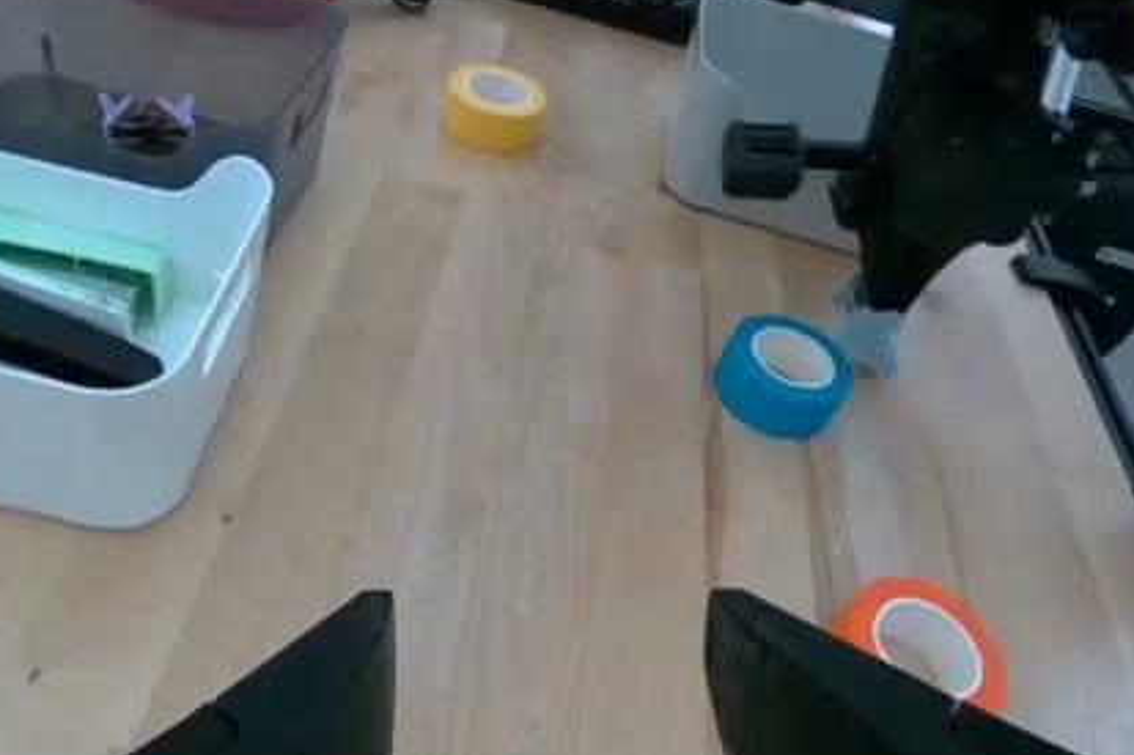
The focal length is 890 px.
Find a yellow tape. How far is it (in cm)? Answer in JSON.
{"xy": [498, 102], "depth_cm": 55.0}
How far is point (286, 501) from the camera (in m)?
0.348
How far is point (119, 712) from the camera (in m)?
0.283
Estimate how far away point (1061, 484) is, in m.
0.446
